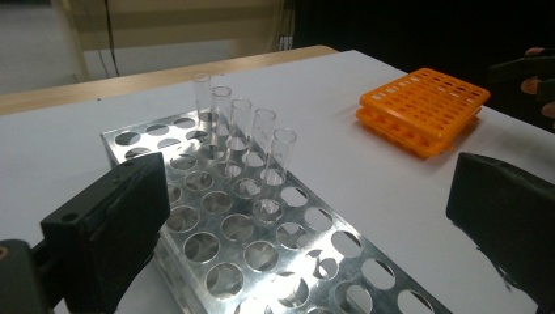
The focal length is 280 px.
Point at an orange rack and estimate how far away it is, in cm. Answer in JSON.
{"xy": [416, 110], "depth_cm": 38.5}
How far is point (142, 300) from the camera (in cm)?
19.5
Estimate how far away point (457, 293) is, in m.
0.233
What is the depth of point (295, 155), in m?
0.351
